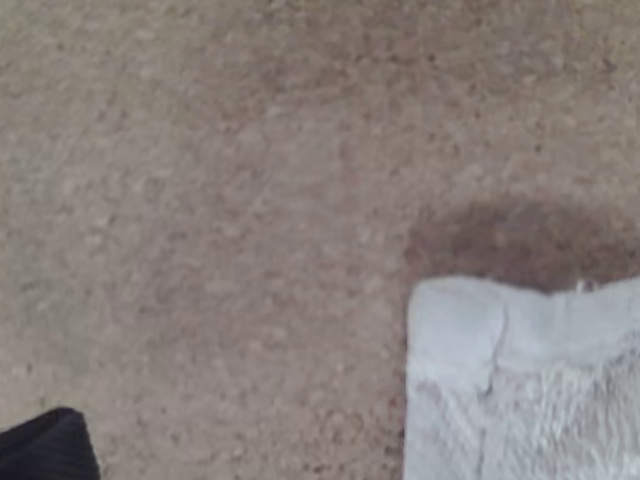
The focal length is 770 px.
How far from the camera would you say the surface at [516, 8] is in m? 0.102 meters.
How far does the surface at [414, 164] sit from the surface at [91, 233] in m? 0.049 meters.
0.057 meters: is the surface at [108, 397] farther than that from the camera? Yes.
What's the camera's distance to the surface at [218, 196] in m? 0.108 meters.
